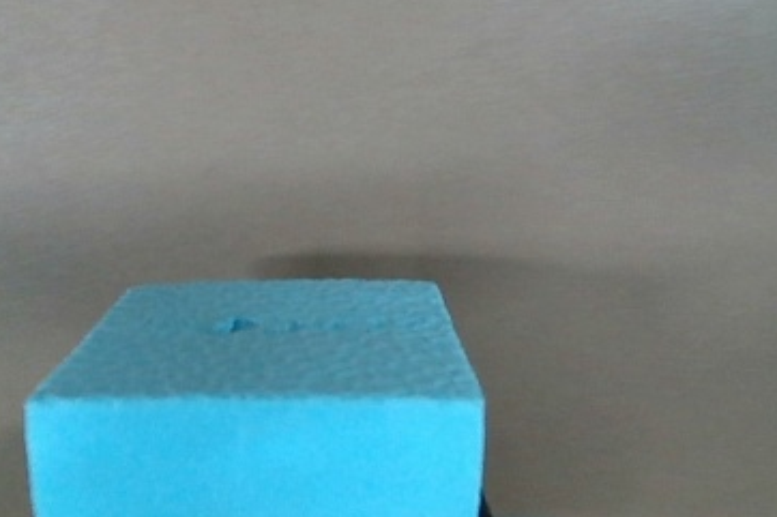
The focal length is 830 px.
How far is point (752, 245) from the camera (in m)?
0.177
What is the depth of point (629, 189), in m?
0.179
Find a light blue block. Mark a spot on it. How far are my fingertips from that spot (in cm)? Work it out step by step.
Where the fingertips would meet: at (283, 464), depth ≈ 16.4 cm
Light blue block: at (243, 438), depth ≈ 10.2 cm
Forward = object depth - fingertip depth = 10.2 - 16.4 = -6.2 cm
Right of the fingertips ≈ -0.1 cm
Down from the fingertips ≈ -2.6 cm
Straight-line distance = √(forward² + right² + down²) = √((-6.2)² + (-0.1)² + (-2.6)²) = 6.7 cm
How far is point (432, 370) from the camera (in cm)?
11.3
